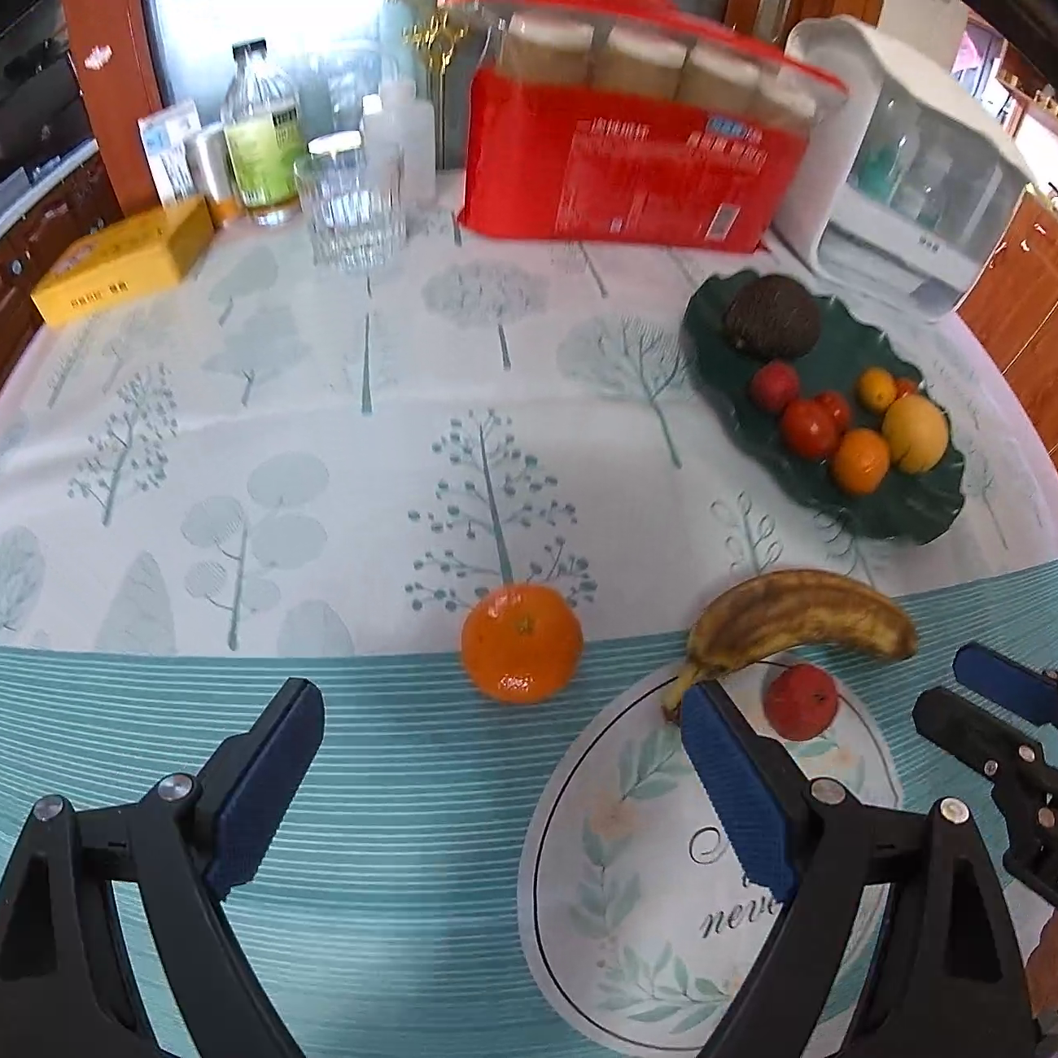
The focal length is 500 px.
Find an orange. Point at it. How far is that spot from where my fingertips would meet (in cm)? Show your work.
Where the fingertips would meet: pixel (494, 681), depth ≈ 13.1 cm
Orange: pixel (523, 640), depth ≈ 17.6 cm
Ahead = object depth - fingertip depth = 17.6 - 13.1 = 4.5 cm
Right of the fingertips ≈ 1.0 cm
Down from the fingertips ≈ -0.3 cm
Distance = sqrt(ahead^2 + right^2 + down^2) = sqrt(4.5^2 + 1.0^2 + (-0.3)^2) = 4.6 cm
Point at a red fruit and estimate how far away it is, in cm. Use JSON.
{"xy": [799, 703], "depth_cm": 17.6}
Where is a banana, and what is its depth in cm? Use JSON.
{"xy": [776, 611], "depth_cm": 18.7}
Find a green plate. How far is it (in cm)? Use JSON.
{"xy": [916, 509], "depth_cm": 24.0}
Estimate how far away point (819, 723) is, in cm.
17.4
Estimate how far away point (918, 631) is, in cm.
21.8
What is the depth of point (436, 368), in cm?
27.9
